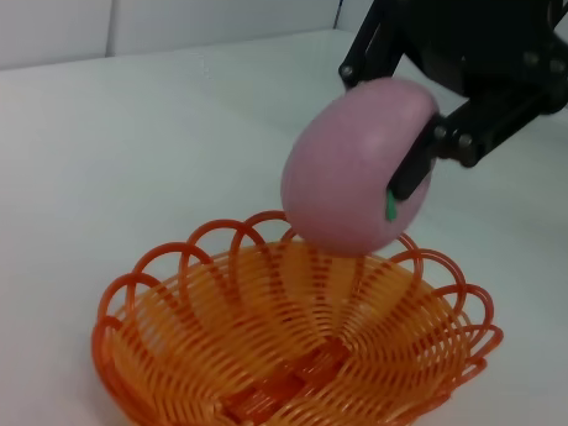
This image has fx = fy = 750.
How much farther into the scene does the spot at [168, 221] lie than the spot at [283, 321]? Give it in millimeters.
~72 millimeters.

Tell me how far into the scene the spot at [93, 385] sits, measured from the camera. Give it in millimeters.
~276 millimeters.

Give the depth of the spot at [74, 30] relative to the camera. Give it in millimeters.
~573 millimeters.

Which of the spot at [1, 343] or the spot at [196, 162] is the shorter distance from the camera?
The spot at [1, 343].

What's the z-distance of the spot at [43, 214] from the camera? Give it in millimeters.
~375 millimeters.

Let me check the distance from the spot at [196, 162] to the spot at [43, 214]. Give it in millimeters.
~121 millimeters.

